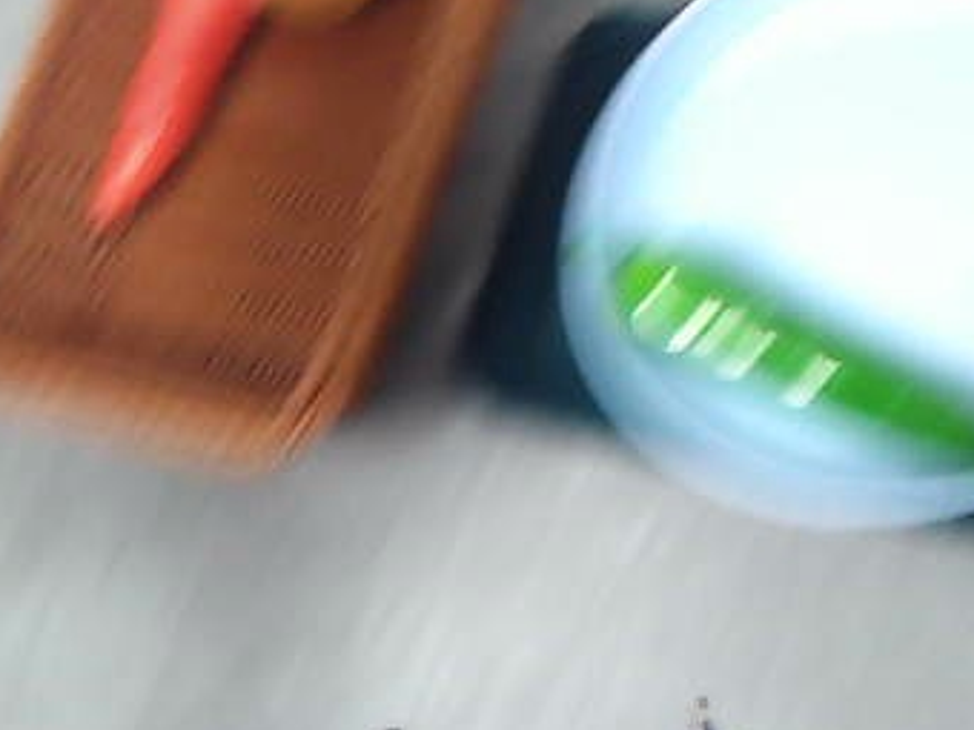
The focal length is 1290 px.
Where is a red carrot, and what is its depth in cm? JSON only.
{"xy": [173, 67], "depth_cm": 49.5}
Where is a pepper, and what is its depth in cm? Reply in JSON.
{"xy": [826, 365], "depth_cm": 37.9}
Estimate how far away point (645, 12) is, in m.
0.47
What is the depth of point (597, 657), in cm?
41.2
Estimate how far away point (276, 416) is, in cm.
41.1
